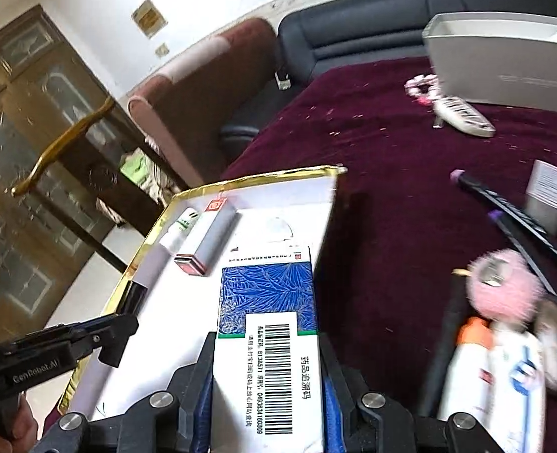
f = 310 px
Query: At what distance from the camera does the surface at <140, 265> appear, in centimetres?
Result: approximately 34.0 cm
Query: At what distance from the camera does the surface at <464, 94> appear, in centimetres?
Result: approximately 32.6 cm
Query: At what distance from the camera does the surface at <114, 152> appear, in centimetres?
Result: approximately 287.6 cm
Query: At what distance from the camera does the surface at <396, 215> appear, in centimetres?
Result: approximately 26.7 cm
